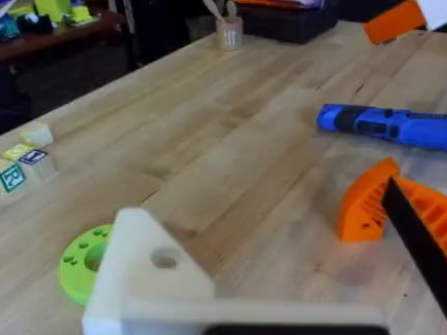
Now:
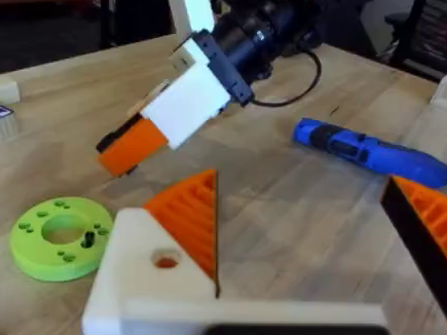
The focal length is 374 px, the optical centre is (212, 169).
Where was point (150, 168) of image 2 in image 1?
[178, 183]
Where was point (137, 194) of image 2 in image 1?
[169, 211]
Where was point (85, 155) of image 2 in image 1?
[117, 181]
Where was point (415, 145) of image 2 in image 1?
out of view
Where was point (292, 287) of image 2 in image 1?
[332, 280]
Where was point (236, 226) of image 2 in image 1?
[269, 227]
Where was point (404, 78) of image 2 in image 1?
[432, 39]
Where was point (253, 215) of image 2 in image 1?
[285, 213]
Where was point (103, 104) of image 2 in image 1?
[128, 129]
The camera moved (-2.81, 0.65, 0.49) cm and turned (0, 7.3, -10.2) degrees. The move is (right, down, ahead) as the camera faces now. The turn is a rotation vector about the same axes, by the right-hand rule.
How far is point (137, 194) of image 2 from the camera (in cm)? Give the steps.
Match in image 1: (169, 211)
Lens distortion: small
With the camera's turn undone = (169, 211) rotated by (0, -7.3, 10.2) degrees = (113, 199)
Shift in x = 113 - 137 = -24 px
Pixels from centre = 113 - 212 = -99 px
Depth = (focal length · move right - pixels from centre · move ahead) / shift = (374 · (-2.81) - (-99) · 0.49) / (-24) = (-1050.94 - (-48.51)) / (-24) = -1002.43 / (-24) = 41.8 cm
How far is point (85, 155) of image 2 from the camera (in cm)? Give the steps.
Match in image 1: (117, 181)
Lens distortion: small
With the camera's turn undone = (117, 181) rotated by (0, -7.3, 10.2) degrees = (64, 159)
Shift in x = 64 - 85 = -21 px
Pixels from centre = 64 - 212 = -148 px
Depth = (focal length · move right - pixels from centre · move ahead) / shift = (374 · (-2.81) - (-148) · 0.49) / (-21) = (-1050.94 - (-72.52)) / (-21) = -978.42 / (-21) = 46.6 cm
